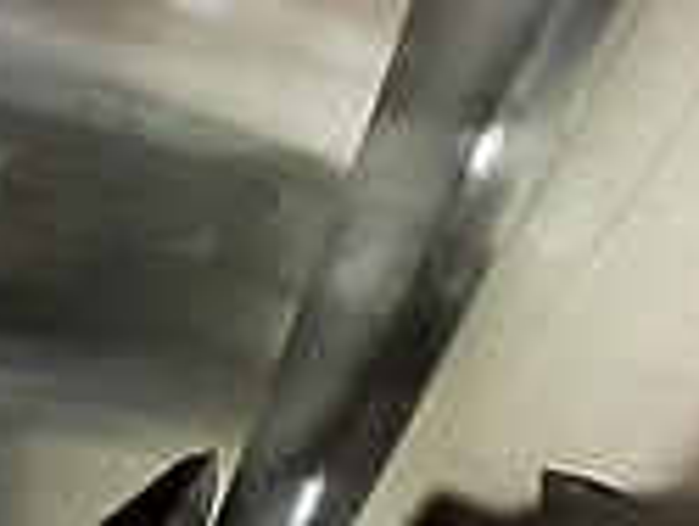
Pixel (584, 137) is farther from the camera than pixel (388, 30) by 599 mm.
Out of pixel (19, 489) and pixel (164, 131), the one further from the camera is pixel (19, 489).
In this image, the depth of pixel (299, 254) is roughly 189 mm.
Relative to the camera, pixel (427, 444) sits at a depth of 925 mm.
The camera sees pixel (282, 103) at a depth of 148 mm.
